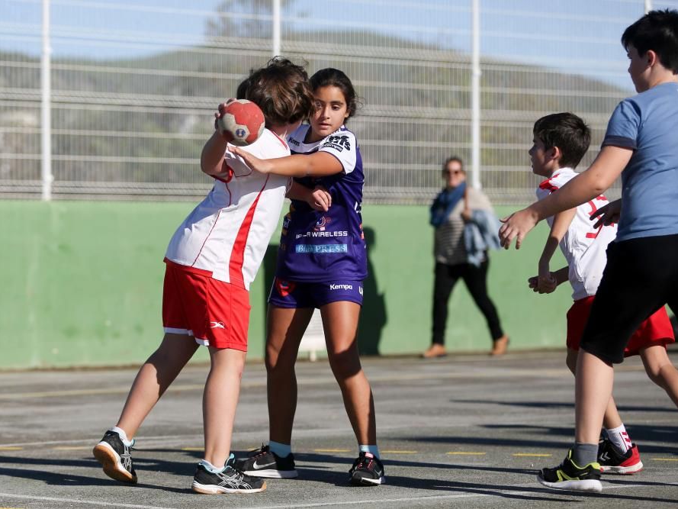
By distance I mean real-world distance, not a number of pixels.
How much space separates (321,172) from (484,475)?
5.78 ft

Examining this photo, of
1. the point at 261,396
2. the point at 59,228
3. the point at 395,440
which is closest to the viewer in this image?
the point at 395,440

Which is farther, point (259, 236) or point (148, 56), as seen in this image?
point (148, 56)

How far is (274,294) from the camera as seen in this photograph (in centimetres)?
1295

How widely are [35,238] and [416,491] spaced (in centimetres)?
1518

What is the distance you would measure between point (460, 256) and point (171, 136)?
11.1 feet

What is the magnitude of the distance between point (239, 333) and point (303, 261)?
2.77 ft

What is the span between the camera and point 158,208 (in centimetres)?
2785

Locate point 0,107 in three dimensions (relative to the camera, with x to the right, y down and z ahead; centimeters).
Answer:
(-322, -140, 2649)

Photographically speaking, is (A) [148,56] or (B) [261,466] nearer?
(B) [261,466]

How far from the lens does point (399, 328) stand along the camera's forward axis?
29.9 m

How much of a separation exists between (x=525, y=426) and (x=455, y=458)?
339cm

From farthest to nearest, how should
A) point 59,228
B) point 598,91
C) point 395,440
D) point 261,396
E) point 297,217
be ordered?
point 598,91 → point 59,228 → point 261,396 → point 395,440 → point 297,217

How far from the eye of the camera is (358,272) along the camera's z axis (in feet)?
41.7

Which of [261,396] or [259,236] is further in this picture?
[261,396]

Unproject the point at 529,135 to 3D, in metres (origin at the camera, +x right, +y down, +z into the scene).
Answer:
(2.18, -1.36, 31.81)

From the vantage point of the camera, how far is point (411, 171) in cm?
3056

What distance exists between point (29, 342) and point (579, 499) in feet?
51.8

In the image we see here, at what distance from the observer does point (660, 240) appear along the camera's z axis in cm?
1058

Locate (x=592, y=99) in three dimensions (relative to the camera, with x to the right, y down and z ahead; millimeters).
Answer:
(2960, -1804, 32434)

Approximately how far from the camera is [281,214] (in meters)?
28.8

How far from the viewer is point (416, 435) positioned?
655 inches

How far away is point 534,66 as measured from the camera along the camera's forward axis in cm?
3164
